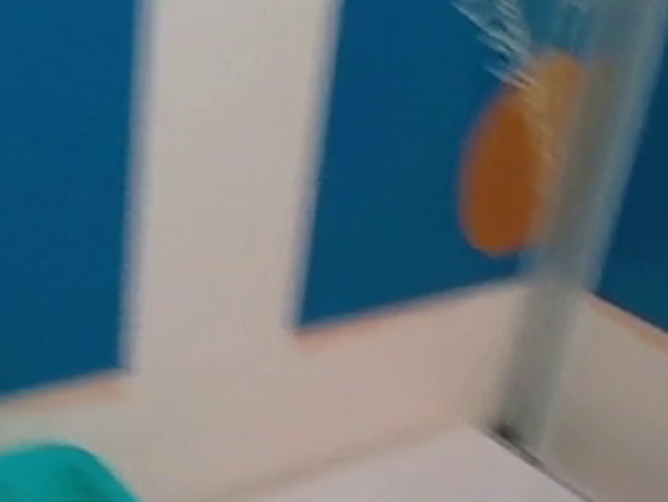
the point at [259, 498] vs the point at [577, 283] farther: point at [577, 283]
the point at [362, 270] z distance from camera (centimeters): 71.7
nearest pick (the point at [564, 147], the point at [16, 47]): point at [16, 47]
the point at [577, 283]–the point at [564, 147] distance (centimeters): 11.4
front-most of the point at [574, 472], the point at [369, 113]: point at [369, 113]
